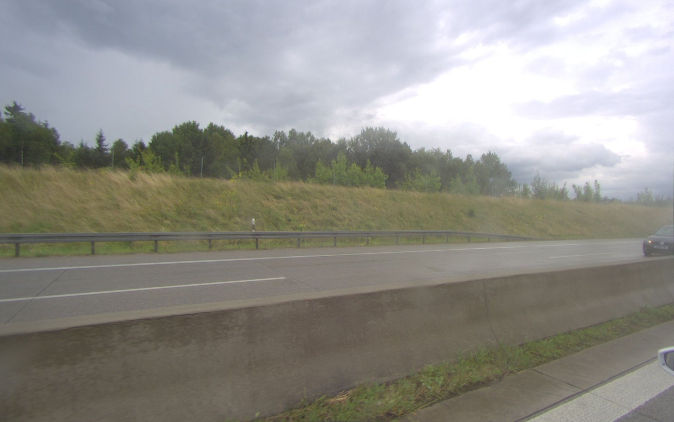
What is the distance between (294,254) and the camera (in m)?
12.6

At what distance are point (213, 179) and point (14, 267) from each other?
1389cm

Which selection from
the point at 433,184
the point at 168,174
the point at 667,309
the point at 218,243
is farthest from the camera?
the point at 433,184

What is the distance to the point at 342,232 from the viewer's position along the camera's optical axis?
17498mm

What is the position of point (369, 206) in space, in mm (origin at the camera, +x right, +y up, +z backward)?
(2225, 532, -25700)

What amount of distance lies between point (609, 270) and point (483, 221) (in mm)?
26052

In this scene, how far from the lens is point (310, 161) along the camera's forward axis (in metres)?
65.7

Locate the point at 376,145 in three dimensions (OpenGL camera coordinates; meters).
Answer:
(7.45, 13.12, -69.46)

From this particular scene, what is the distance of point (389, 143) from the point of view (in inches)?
2747

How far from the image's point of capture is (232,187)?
73.0ft

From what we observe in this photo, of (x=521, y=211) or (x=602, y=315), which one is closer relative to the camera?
(x=602, y=315)

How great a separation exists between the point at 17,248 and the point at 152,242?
4.59 m

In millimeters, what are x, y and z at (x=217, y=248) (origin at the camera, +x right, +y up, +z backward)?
(-4998, -1355, -14187)

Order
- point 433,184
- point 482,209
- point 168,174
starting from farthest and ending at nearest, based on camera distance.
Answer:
1. point 433,184
2. point 482,209
3. point 168,174

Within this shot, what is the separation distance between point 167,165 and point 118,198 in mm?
6783

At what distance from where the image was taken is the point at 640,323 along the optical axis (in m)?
5.05

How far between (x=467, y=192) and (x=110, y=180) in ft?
101

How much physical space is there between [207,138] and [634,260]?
215 ft

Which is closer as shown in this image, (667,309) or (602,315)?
(602,315)

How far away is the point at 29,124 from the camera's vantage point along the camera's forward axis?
5409 cm

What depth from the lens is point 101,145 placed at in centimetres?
7224

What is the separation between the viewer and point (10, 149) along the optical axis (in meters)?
55.2

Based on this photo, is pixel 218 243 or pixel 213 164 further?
pixel 213 164
